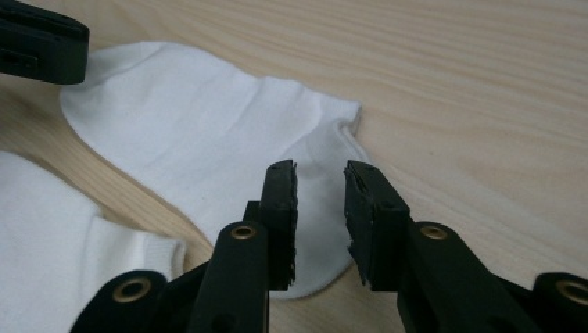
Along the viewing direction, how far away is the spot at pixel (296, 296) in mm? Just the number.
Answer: 111
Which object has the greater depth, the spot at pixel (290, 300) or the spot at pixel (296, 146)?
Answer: spot at pixel (296, 146)
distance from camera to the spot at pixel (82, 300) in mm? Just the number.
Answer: 117
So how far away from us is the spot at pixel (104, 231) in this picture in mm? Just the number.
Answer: 121
